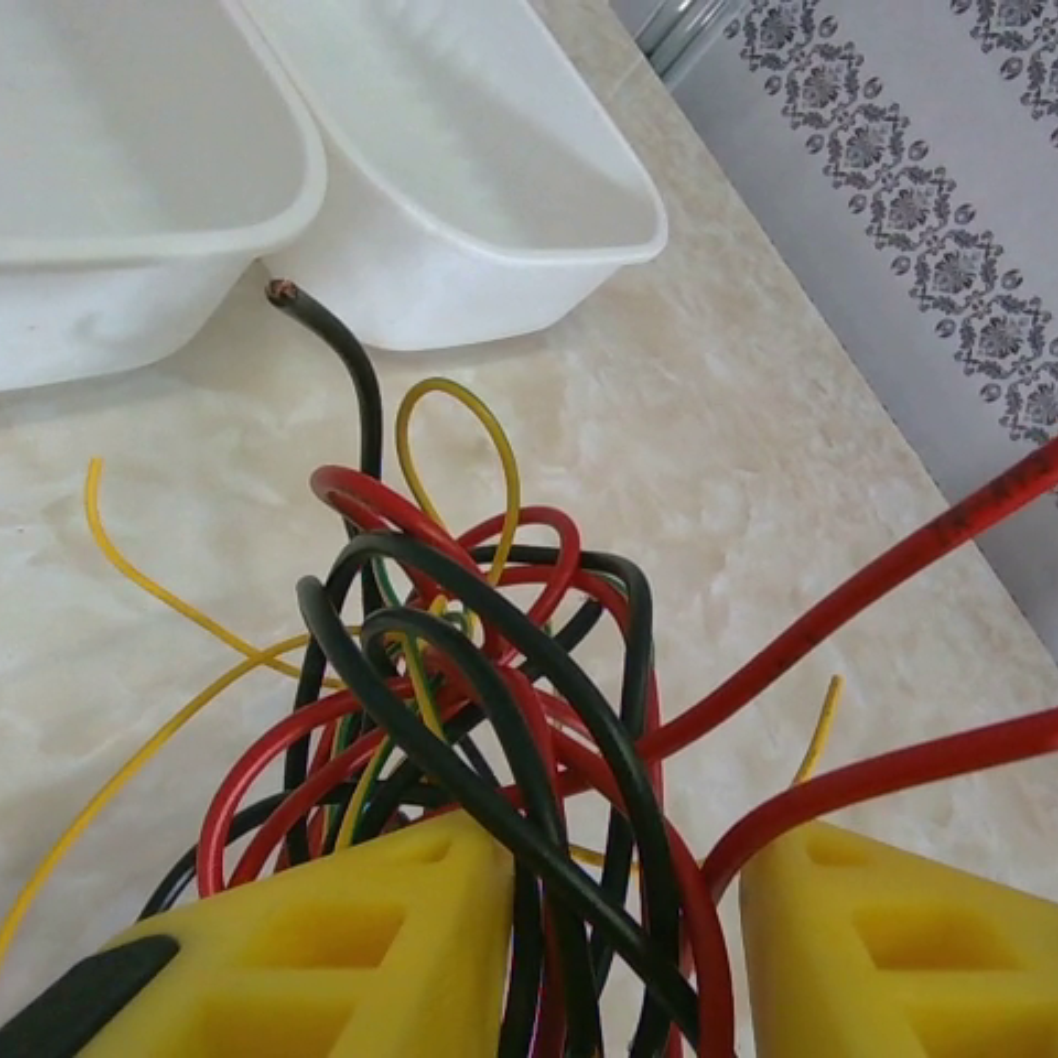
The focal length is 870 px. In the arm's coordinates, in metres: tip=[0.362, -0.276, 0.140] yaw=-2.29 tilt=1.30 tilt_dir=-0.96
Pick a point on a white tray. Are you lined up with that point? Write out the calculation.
White tray: at (490, 197)
Going straight down, the gripper lands at: (627, 852)
Gap right in the picture ≈ 0.008 m (measured parallel to the ground, though from here the point appears left of the landing spot)
Gap up in the picture ≈ 0.329 m
Picture right, in the arm's axes = (cos(yaw), sin(yaw)) = (cos(-2.29), sin(-2.29)) = (-0.659, -0.752)
Picture up, in the arm's axes = (-sin(yaw), cos(yaw)) = (0.752, -0.659)
Move = gap right · picture right + gap up · picture up = 0.008 · (-0.659, -0.752) + 0.329 · (0.752, -0.659) = (0.242, -0.223) m
Target = tip + move = (0.362, -0.276) + (0.242, -0.223) = (0.604, -0.499) m
Distance to move = √(0.242² + (-0.223)²) = 0.329 m
Lined up (within 0.02 m)? 0.329 ≥ 0.02, so no
